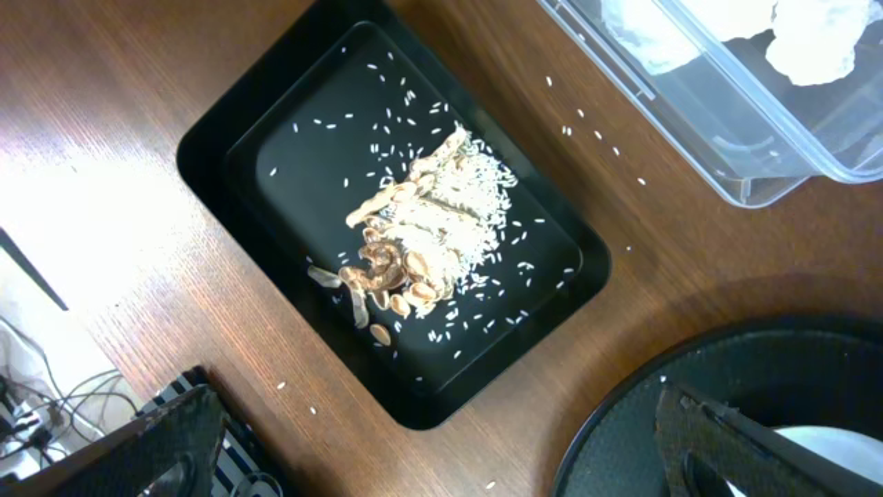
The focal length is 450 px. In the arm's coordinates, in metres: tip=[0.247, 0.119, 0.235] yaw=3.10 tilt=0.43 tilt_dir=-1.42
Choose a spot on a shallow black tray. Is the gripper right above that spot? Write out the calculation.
Shallow black tray: at (265, 171)
Spot straight below the gripper: (469, 283)
Offset right in the image ≈ -0.160 m
Offset up in the image ≈ 0.083 m
Image right, in the arm's axes = (cos(yaw), sin(yaw)) = (cos(3.10), sin(3.10)) = (-0.999, 0.042)
Image up, in the arm's axes = (-sin(yaw), cos(yaw)) = (-0.042, -0.999)
Move = offset right · image right + offset up · image up = -0.160 · (-0.999, 0.042) + 0.083 · (-0.042, -0.999) = (0.156, -0.090) m
New position = tip + move = (0.247, 0.119) + (0.156, -0.090) = (0.403, 0.029) m
Distance to move = √(0.156² + (-0.090)²) = 0.180 m
Lined up (within 0.02 m)? 0.180 ≥ 0.02, so no
